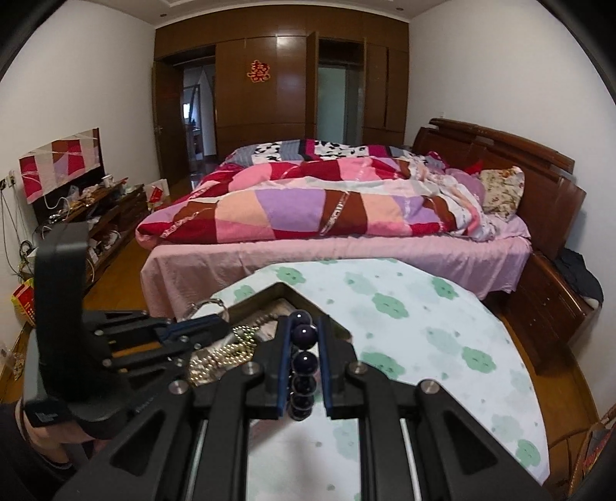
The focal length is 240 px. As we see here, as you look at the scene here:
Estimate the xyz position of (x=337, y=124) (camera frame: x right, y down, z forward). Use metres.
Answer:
(0.603, -2.307, 3.406)

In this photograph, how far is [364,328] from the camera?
1.134 ft

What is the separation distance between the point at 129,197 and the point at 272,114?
204.2 centimetres

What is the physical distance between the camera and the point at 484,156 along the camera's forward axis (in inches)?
49.54

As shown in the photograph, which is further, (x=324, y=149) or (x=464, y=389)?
(x=324, y=149)

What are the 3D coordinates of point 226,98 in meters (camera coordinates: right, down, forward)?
(-0.972, -2.159, 2.441)

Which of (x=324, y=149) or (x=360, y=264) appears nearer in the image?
(x=360, y=264)

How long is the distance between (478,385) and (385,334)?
0.575 ft

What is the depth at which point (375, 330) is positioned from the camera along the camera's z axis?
341 mm

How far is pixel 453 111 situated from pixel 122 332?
113.37 inches

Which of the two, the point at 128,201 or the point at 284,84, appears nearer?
the point at 128,201

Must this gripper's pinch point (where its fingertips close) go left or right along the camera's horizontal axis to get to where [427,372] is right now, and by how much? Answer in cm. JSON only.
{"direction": "right", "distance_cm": 17.7}

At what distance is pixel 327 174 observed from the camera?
1.052m

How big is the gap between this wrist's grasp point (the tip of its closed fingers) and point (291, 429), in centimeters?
18.0

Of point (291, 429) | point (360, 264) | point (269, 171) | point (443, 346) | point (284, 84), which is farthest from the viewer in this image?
point (284, 84)

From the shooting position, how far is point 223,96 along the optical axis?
2.410 m

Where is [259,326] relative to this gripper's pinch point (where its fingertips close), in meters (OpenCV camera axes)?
(-0.063, 0.058, 0.213)

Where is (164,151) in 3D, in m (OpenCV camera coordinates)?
(-2.002, -1.636, 2.762)

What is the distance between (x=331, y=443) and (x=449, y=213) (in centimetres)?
107.1

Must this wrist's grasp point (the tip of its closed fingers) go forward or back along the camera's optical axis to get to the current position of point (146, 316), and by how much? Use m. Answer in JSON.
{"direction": "forward", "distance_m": 0.037}

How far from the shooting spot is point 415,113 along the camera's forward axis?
2.461 m

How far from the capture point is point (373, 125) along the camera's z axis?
272.7cm

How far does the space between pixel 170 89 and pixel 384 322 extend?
13.386 ft

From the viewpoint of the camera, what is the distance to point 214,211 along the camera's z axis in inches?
32.89

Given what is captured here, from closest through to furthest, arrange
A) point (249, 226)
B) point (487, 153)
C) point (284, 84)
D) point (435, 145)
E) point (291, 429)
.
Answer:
point (291, 429), point (249, 226), point (487, 153), point (435, 145), point (284, 84)

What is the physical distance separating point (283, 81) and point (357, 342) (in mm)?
3226

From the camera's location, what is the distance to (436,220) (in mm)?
911
